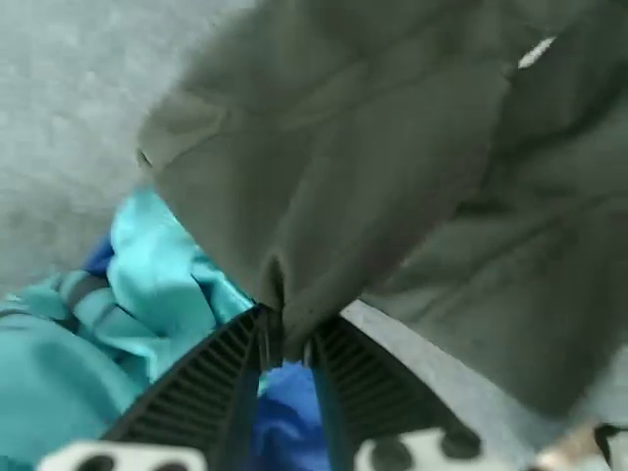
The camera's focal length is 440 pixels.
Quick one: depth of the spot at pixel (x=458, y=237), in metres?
0.206

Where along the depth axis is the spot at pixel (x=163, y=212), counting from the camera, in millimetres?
215

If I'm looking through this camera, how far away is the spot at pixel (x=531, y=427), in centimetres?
24.7

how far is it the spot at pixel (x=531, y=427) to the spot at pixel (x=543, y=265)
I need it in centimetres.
10.1

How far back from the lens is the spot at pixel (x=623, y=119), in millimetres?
184

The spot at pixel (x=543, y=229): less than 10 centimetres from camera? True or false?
False

